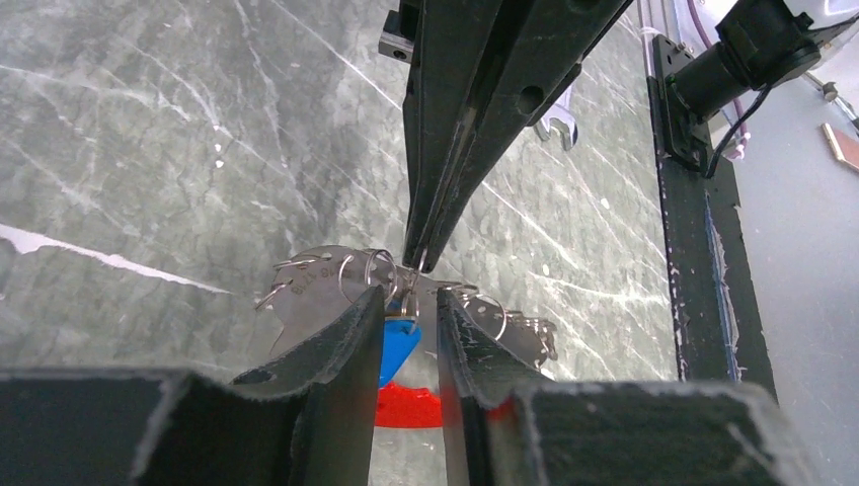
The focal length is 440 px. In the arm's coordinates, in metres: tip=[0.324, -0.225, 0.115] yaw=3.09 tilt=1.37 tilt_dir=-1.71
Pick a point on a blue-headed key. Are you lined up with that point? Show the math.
Blue-headed key: pixel (398, 343)
Where the gripper would land if it went straight down: (339, 355)
Gap right in the picture: about 0.009 m
Gap up in the picture: about -0.008 m, after correcting for the viewing angle (in raw pixels, the point is above the landing spot)
Picture right, in the arm's axes = (cos(yaw), sin(yaw)) = (cos(3.09), sin(3.09)) = (-0.999, 0.052)
Picture up, in the arm's axes = (-sin(yaw), cos(yaw)) = (-0.052, -0.999)
Move = gap right * picture right + gap up * picture up = 0.009 * (-0.999, 0.052) + (-0.008) * (-0.052, -0.999) = (-0.009, 0.008) m
New position = tip + move = (0.324, -0.225) + (-0.009, 0.008) = (0.315, -0.217) m
Length of the move = sqrt((-0.009)^2 + 0.008^2) = 0.012 m
Lined up (within 0.02 m)? 0.012 < 0.02, so yes
